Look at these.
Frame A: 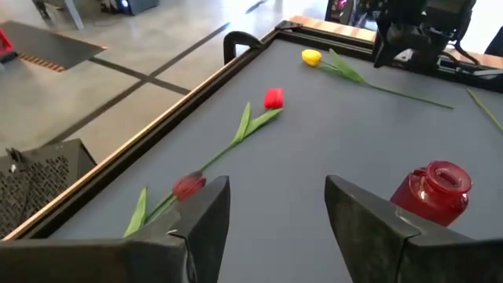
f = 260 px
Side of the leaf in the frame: left.
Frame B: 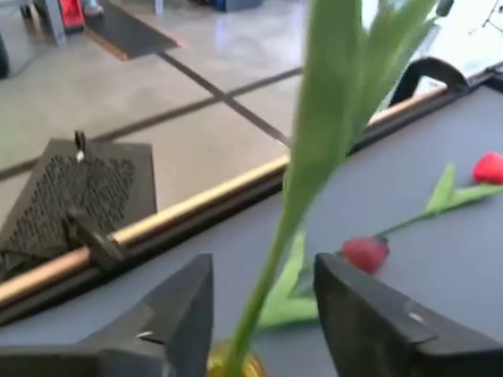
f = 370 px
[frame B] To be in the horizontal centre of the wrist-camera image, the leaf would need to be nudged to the left.
